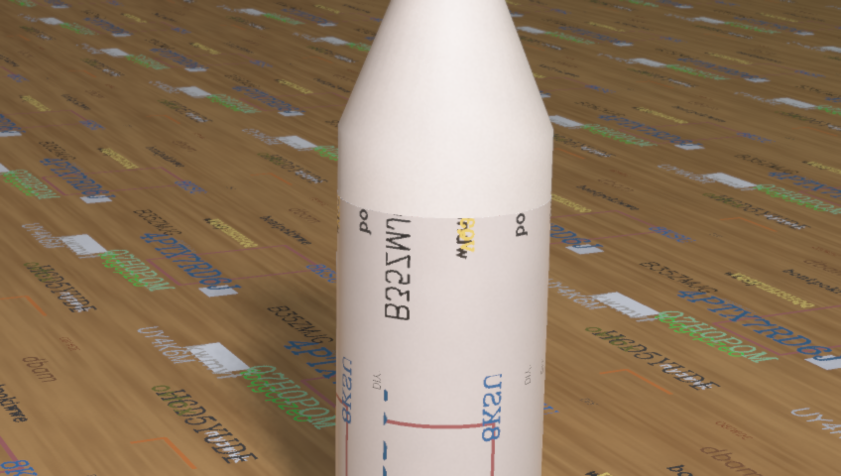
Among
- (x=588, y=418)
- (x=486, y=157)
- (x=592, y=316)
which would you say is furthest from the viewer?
(x=592, y=316)

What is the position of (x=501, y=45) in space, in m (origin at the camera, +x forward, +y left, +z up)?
(0.437, -0.019, 0.046)

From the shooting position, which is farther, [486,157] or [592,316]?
[592,316]

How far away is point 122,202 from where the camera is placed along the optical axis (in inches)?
33.89

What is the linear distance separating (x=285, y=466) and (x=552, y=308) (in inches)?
7.46

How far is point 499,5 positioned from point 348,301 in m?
0.081

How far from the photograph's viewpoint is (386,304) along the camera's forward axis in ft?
1.449

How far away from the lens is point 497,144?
431mm

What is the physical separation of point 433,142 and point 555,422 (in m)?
0.181

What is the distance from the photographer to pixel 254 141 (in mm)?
1003

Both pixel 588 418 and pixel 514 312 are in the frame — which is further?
pixel 588 418

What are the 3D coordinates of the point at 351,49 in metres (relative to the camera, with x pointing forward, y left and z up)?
(1.325, 0.049, 0.135)

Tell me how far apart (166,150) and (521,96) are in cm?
56.1

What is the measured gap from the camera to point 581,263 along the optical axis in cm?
77.2

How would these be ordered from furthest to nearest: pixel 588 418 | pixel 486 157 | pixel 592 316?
pixel 592 316, pixel 588 418, pixel 486 157

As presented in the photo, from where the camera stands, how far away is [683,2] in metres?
1.615

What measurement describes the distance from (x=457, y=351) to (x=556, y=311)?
26.6 cm

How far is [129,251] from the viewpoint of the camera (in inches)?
30.60

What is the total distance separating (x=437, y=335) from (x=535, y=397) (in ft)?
0.114

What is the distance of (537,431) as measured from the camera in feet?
1.518

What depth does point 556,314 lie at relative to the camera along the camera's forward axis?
69.9 cm

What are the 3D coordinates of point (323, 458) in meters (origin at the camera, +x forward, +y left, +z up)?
(0.552, 0.029, -0.066)
